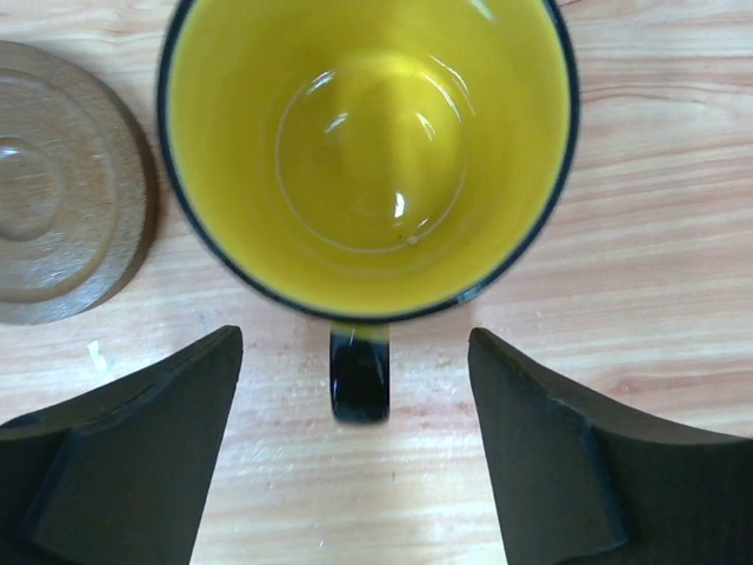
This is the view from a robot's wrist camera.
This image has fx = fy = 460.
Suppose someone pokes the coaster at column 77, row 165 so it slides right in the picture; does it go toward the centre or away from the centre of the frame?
toward the centre
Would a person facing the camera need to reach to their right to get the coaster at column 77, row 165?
yes
